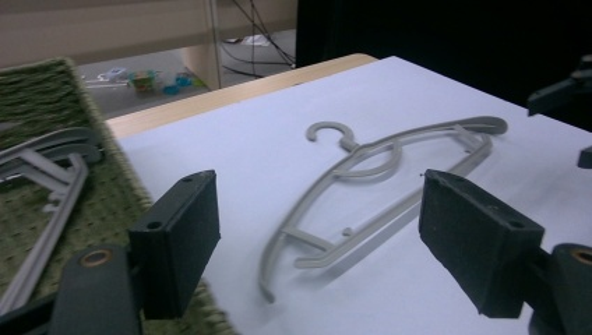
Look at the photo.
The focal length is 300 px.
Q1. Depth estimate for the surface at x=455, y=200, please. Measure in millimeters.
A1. The camera is 84 mm from the surface at x=455, y=200.

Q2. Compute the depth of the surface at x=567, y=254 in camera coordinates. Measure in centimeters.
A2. Roughly 6.2 cm.

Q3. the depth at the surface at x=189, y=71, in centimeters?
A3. 208.4 cm from the camera.

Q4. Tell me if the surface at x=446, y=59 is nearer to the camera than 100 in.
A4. yes

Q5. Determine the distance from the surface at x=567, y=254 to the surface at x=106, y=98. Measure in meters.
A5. Just about 2.138 m.

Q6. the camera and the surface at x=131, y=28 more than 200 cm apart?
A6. no

